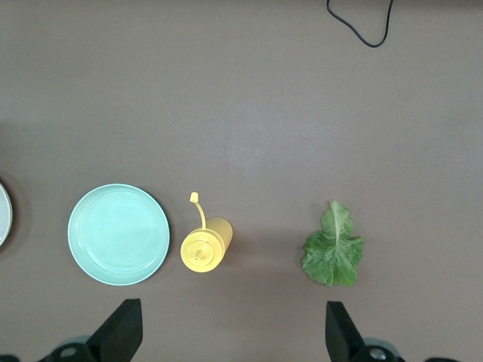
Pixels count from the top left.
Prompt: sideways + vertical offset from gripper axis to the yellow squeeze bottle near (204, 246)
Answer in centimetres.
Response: left by 6; down by 5

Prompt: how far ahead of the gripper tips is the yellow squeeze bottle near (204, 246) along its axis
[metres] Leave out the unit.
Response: 0.28

